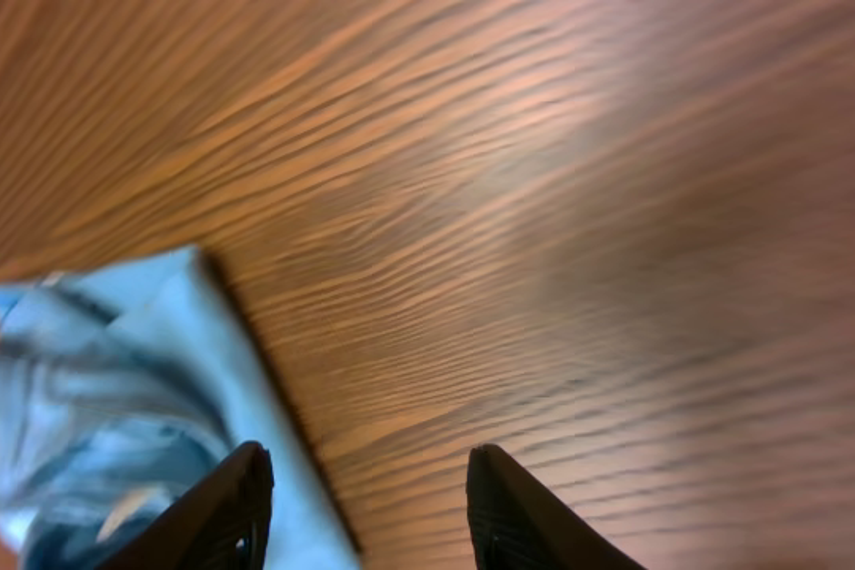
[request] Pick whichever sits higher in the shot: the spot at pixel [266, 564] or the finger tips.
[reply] the finger tips
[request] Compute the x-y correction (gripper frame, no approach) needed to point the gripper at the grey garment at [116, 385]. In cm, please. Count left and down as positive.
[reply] (12.7, 8.3)
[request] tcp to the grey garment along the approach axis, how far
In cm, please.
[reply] 14.0
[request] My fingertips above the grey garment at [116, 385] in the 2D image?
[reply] no
